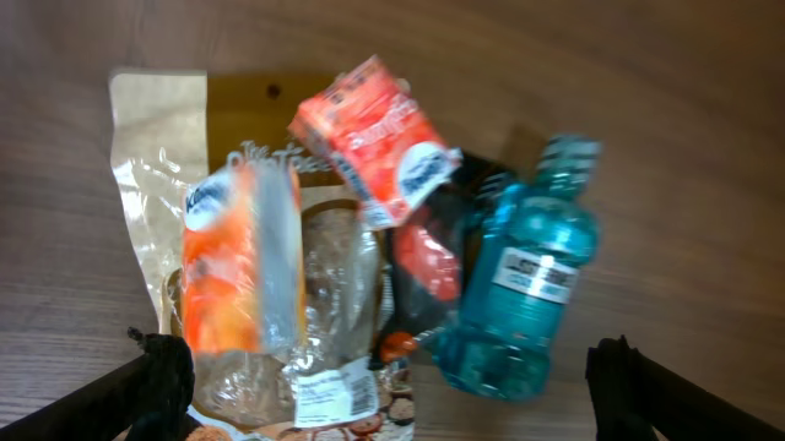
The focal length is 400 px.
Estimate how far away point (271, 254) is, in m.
0.173
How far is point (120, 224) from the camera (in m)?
0.211
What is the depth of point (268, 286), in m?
0.177
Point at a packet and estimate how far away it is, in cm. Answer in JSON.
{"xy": [361, 124], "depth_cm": 18.9}
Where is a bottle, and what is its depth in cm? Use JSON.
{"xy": [541, 234], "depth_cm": 24.0}
